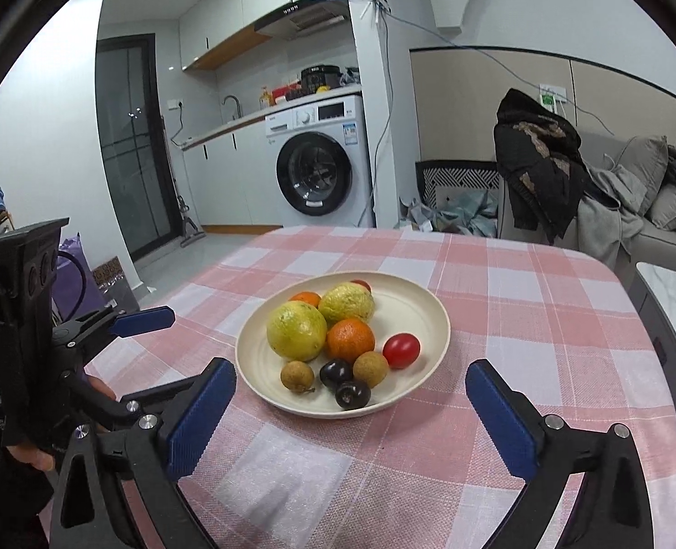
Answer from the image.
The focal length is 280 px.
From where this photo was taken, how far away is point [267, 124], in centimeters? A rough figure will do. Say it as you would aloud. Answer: one hundred forty-nine centimetres
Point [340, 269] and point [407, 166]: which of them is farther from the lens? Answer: point [407, 166]
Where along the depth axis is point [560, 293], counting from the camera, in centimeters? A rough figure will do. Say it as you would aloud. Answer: twenty-seven centimetres
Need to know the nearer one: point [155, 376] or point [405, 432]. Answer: point [405, 432]
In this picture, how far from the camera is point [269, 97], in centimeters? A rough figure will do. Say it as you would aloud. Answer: one hundred ninety-four centimetres
